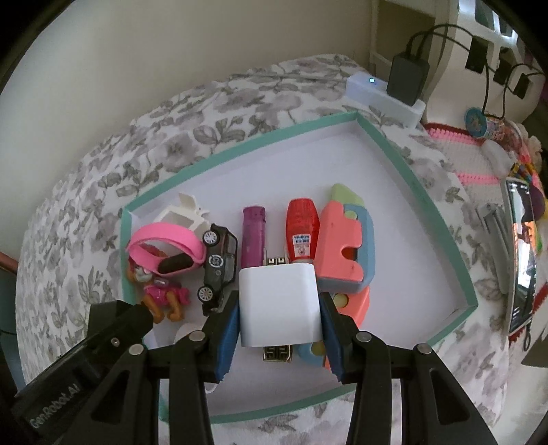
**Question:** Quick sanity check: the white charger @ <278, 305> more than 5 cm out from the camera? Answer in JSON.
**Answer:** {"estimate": true}

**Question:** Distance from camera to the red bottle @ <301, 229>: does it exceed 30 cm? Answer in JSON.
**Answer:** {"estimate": false}

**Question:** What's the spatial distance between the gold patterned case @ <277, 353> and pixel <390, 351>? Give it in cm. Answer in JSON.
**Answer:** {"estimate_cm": 9.0}

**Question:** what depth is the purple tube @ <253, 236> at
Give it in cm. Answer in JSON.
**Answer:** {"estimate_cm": 17.6}

